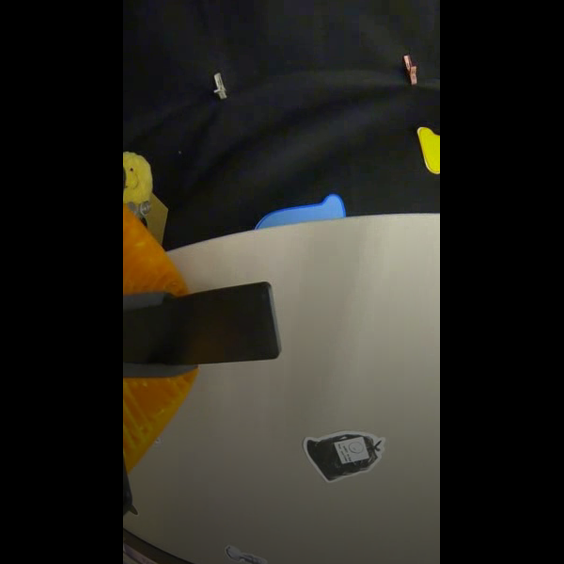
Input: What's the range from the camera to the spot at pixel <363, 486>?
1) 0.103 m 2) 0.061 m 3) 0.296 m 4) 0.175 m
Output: 4
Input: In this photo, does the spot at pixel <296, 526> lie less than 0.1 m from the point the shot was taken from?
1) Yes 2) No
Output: 2
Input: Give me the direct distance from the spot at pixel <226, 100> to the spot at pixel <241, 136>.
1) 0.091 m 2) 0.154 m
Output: 2
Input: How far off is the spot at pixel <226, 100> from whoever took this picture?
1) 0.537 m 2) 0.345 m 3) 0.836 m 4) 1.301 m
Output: 3
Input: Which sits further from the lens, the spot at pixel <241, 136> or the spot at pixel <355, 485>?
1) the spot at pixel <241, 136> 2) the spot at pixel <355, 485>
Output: 1
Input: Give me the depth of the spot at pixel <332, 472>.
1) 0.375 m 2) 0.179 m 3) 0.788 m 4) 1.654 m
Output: 2
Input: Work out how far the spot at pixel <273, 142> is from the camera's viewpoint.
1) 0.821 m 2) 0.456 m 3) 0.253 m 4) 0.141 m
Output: 1
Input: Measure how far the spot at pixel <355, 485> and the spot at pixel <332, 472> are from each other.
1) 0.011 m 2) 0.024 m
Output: 2
